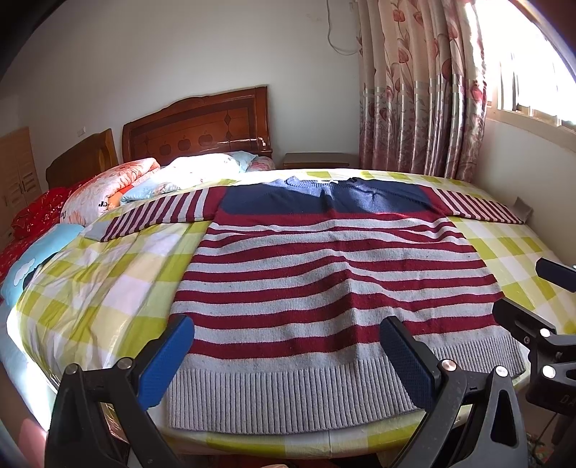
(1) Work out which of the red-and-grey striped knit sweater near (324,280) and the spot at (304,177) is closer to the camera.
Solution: The red-and-grey striped knit sweater near (324,280)
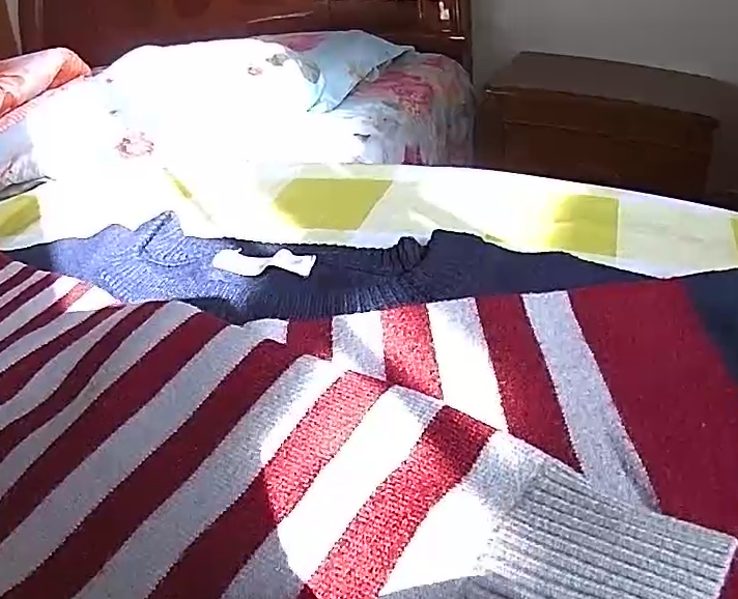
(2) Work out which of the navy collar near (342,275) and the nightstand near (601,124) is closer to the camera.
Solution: The navy collar
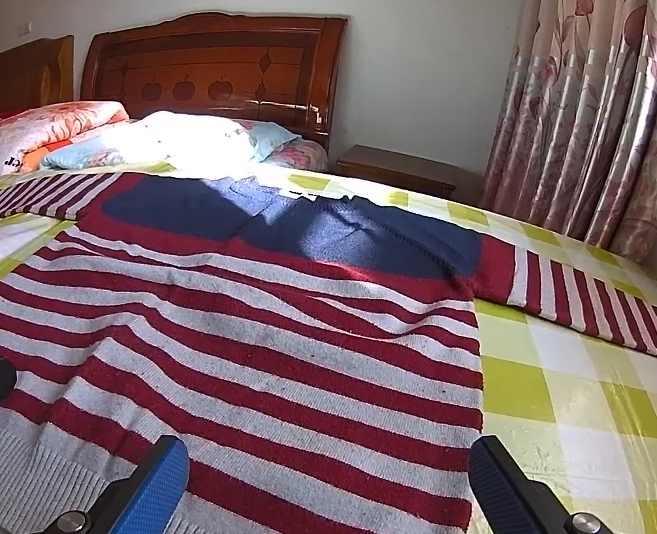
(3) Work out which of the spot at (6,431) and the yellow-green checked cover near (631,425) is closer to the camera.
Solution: The spot at (6,431)
